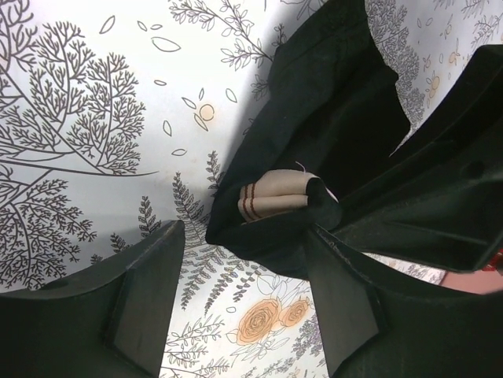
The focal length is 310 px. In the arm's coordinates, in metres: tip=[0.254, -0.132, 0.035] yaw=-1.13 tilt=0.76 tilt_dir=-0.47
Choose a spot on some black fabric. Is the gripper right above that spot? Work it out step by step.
Black fabric: at (332, 117)
Where the gripper would land: (242, 229)
Gap right in the image: about 0.059 m
Gap up in the image: about 0.046 m
Image right, in the arm's axes = (cos(yaw), sin(yaw)) = (cos(-1.13), sin(-1.13)) = (0.427, -0.904)
Image up, in the arm's axes = (-sin(yaw), cos(yaw)) = (0.904, 0.427)
Move = gap right * image right + gap up * image up = 0.059 * (0.427, -0.904) + 0.046 * (0.904, 0.427) = (0.067, -0.034) m
Goal = tip + move = (0.254, -0.132) + (0.067, -0.034) = (0.321, -0.166) m
Length of the move = sqrt(0.067^2 + (-0.034)^2) = 0.075 m
Lined up (within 0.02 m)? 0.075 >= 0.02, so no
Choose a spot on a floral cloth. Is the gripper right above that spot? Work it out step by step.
Floral cloth: at (130, 100)
Where the gripper would land: (242, 229)
Gap right in the image: about -0.039 m
Gap up in the image: about 0.061 m
Image right, in the arm's axes = (cos(yaw), sin(yaw)) = (cos(-1.13), sin(-1.13)) = (0.427, -0.904)
Image up, in the arm's axes = (-sin(yaw), cos(yaw)) = (0.904, 0.427)
Move = gap right * image right + gap up * image up = -0.039 * (0.427, -0.904) + 0.061 * (0.904, 0.427) = (0.038, 0.061) m
Goal = tip + move = (0.254, -0.132) + (0.038, 0.061) = (0.292, -0.071) m
Length of the move = sqrt(0.038^2 + 0.061^2) = 0.072 m
Lined up (within 0.02 m)? 0.072 >= 0.02, so no
